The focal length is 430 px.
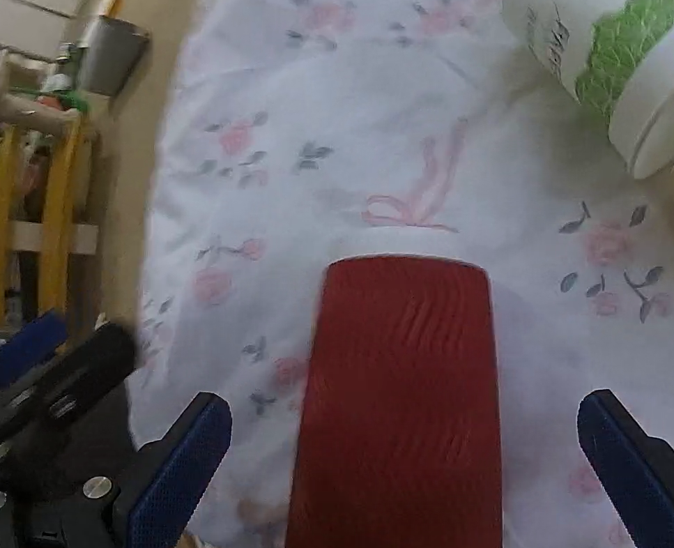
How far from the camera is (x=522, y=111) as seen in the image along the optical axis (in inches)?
6.40

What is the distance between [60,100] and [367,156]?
6.314 ft

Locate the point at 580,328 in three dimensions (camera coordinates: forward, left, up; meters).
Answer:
(0.150, -0.096, -0.022)

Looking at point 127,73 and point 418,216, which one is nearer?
point 418,216

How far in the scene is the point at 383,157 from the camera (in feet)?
0.64

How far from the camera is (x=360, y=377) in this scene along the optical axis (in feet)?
0.42

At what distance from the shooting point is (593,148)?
14.8 cm

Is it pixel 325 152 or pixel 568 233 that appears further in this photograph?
pixel 325 152

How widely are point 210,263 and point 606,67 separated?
8.05 inches

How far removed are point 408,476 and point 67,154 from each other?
4.830 ft

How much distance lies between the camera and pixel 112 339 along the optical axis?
13.0 cm

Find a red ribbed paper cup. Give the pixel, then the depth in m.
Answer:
(399,431), 0.121 m

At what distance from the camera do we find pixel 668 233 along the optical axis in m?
0.13

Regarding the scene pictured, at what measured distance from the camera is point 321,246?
0.21 metres

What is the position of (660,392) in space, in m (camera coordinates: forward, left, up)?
(0.129, -0.125, -0.048)

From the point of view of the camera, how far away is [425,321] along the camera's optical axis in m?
0.13

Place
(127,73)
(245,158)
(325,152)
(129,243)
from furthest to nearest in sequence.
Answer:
(127,73)
(129,243)
(245,158)
(325,152)

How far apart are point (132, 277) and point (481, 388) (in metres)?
1.22
